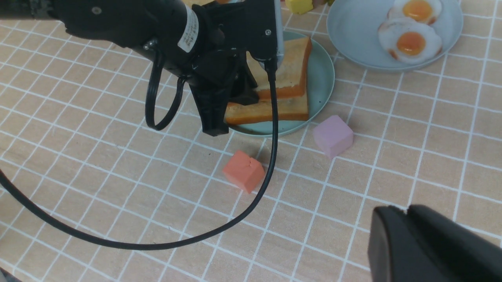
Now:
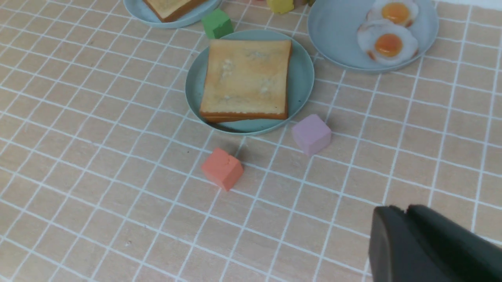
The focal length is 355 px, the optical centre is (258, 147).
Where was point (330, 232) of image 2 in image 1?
[354, 235]
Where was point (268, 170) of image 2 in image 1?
[289, 173]
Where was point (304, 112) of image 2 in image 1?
[325, 113]
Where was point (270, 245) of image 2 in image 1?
[293, 248]
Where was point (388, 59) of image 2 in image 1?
[410, 57]
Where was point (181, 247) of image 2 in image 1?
[204, 249]
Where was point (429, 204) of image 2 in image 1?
[456, 207]
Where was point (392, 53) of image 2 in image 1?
[415, 51]
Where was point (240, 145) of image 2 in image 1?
[260, 147]
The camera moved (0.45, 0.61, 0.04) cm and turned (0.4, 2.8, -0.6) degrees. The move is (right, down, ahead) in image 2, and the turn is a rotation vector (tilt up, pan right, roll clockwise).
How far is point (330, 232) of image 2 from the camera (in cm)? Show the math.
Match in image 1: (354, 235)
Lens distortion: small
With the camera's turn undone = (354, 235) rotated by (-0.4, -2.8, 0.6) degrees = (335, 237)
Disparity in x = 335 - 330 = 5 px, too small to triangulate
Estimated depth ≈ 41.3 cm
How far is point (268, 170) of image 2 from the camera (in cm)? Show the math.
Match in image 1: (289, 173)
Lens distortion: small
With the camera's turn undone = (289, 173) rotated by (-0.4, -2.8, 0.6) degrees = (271, 176)
Disparity in y = 176 - 170 = 6 px, too small to triangulate
Estimated depth ≈ 46.2 cm
